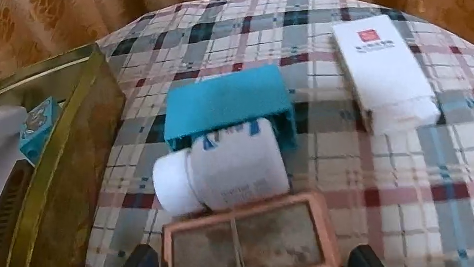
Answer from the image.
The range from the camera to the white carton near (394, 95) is 5.3 in.
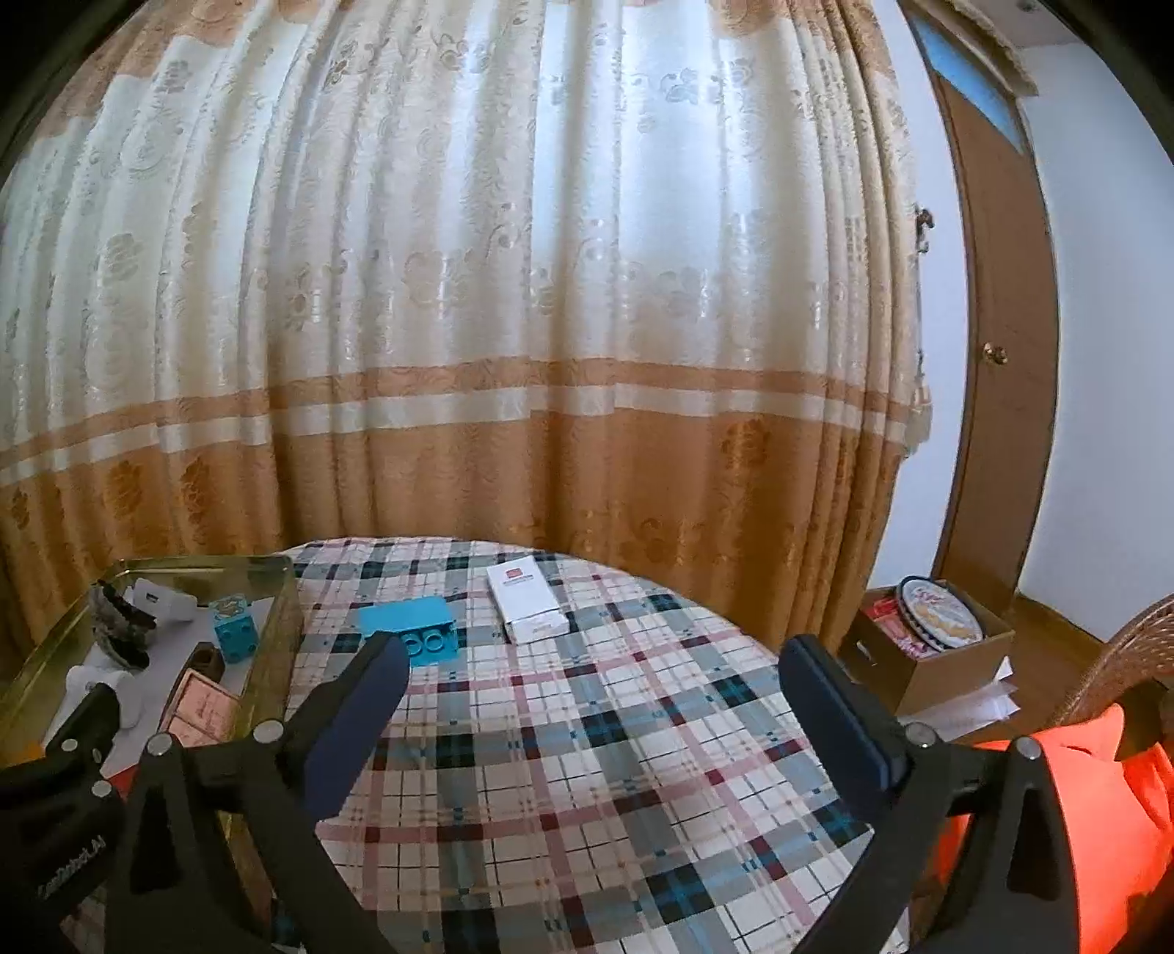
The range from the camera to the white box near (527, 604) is 12.3 in.
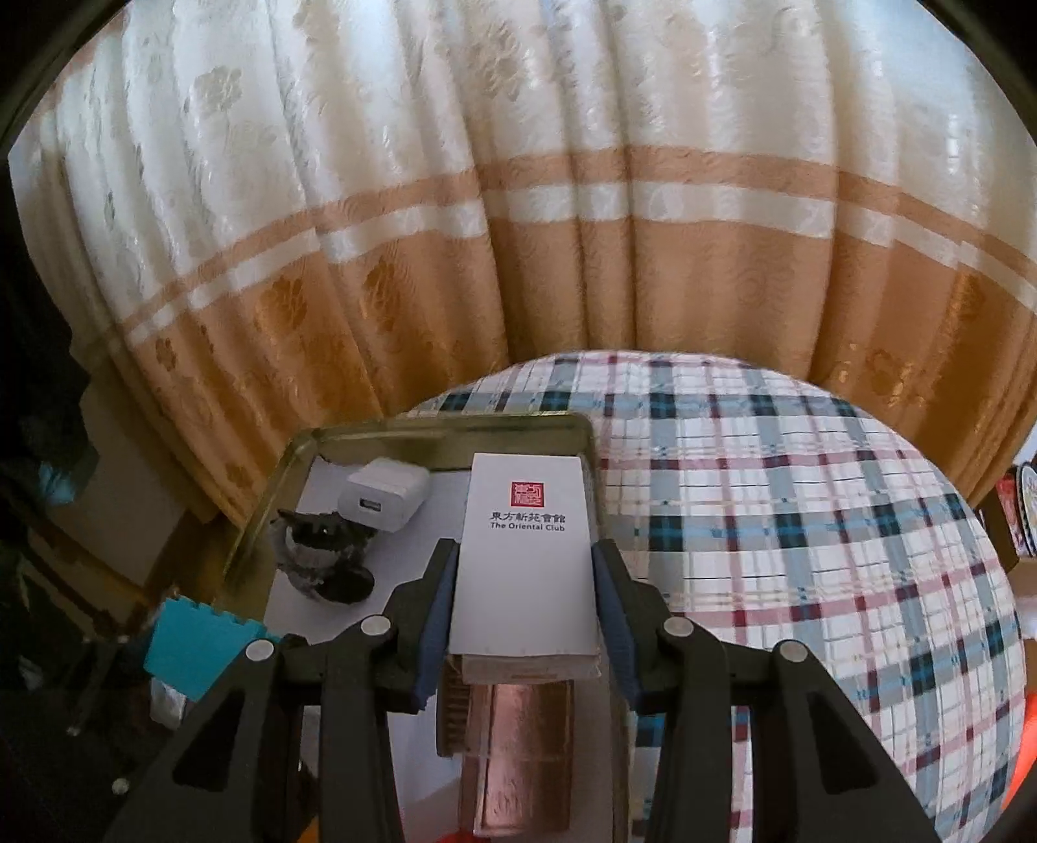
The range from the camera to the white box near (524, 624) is 3.8 in.
